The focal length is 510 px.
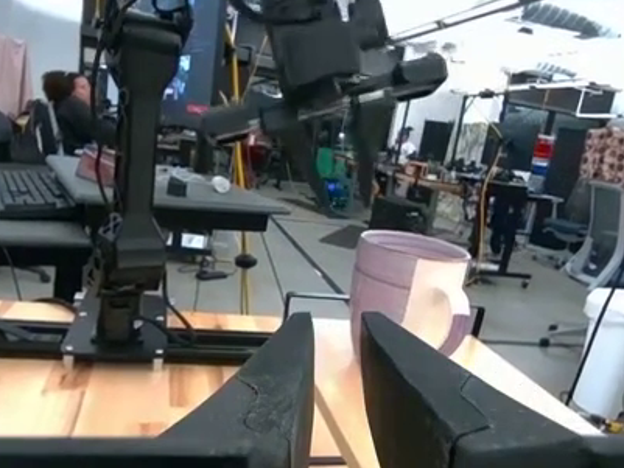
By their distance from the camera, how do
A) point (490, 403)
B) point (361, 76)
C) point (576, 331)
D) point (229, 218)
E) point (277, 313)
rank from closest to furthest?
point (490, 403) → point (361, 76) → point (229, 218) → point (277, 313) → point (576, 331)

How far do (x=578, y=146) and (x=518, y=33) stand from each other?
130.0 cm

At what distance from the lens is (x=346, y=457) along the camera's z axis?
0.980ft

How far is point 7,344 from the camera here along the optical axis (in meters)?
0.592

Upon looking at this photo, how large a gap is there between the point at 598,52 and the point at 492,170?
6.216ft

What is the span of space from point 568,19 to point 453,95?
4.082 ft

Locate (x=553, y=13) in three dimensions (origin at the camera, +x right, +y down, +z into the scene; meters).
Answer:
(2.317, -2.126, 4.944)

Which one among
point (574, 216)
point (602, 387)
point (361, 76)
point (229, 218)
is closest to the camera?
point (361, 76)

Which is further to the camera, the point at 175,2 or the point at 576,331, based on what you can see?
the point at 576,331

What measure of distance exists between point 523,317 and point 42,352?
3646 mm

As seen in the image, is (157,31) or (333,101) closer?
(333,101)

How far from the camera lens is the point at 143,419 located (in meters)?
0.524

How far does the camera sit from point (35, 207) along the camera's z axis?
978mm

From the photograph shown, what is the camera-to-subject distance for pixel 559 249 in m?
5.024

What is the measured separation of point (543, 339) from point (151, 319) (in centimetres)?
327.8

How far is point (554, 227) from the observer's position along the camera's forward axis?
4.794 metres

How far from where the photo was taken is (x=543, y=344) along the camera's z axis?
3.338m

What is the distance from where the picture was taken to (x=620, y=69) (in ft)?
16.584

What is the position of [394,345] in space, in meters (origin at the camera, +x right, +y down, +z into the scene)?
(0.014, 0.019, 0.087)

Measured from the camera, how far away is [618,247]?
2.946 m

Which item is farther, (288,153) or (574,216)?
(574,216)

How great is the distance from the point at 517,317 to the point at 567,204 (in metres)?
1.821

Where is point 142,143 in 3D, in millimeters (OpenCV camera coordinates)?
(-196, -104, 577)
